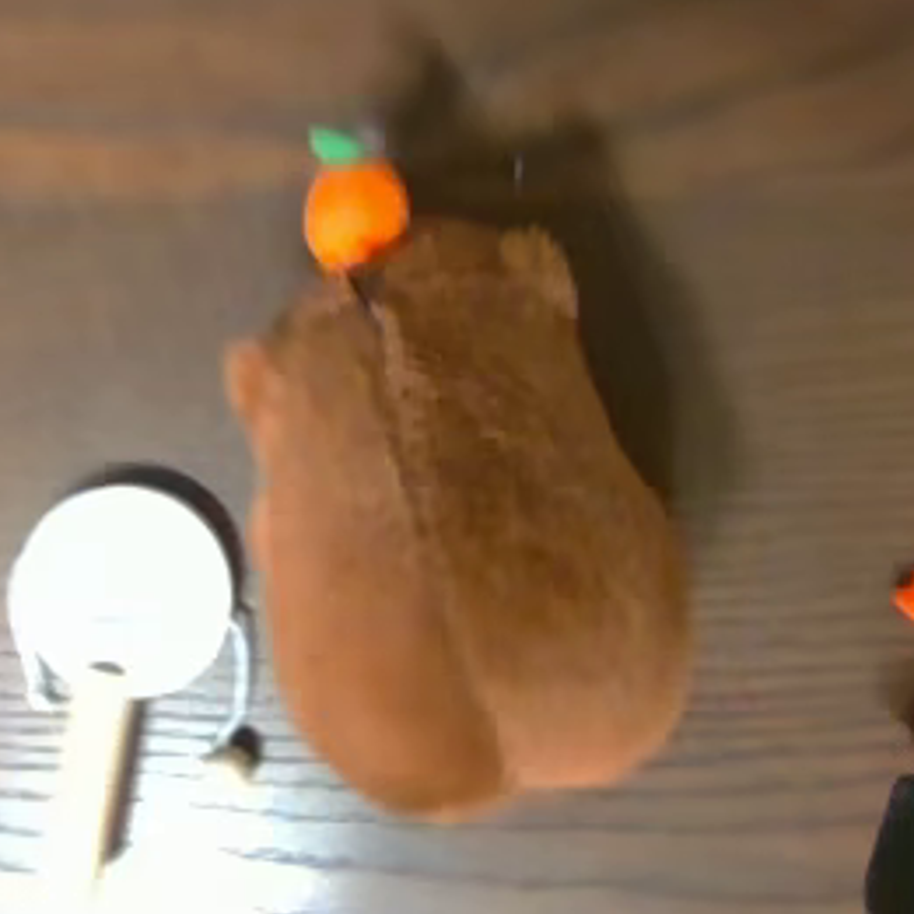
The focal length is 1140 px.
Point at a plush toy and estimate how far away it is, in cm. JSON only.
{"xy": [464, 544], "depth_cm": 19.5}
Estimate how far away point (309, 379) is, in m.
0.209
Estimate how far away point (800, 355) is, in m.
0.252
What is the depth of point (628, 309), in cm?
25.6
